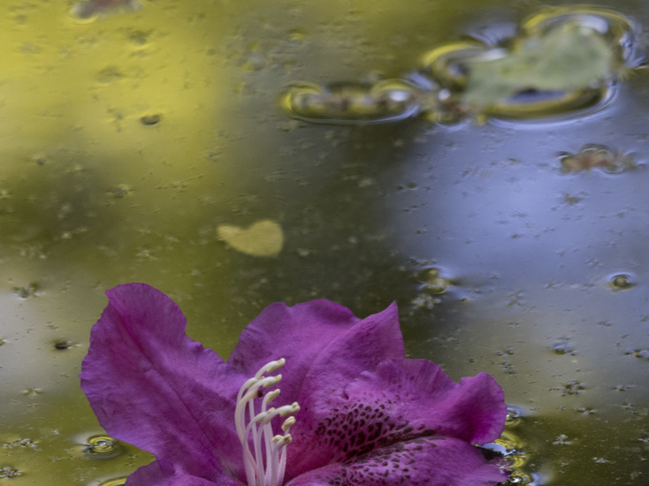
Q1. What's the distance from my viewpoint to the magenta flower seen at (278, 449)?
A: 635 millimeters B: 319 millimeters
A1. B: 319 millimeters

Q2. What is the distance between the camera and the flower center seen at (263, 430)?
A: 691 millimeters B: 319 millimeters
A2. B: 319 millimeters

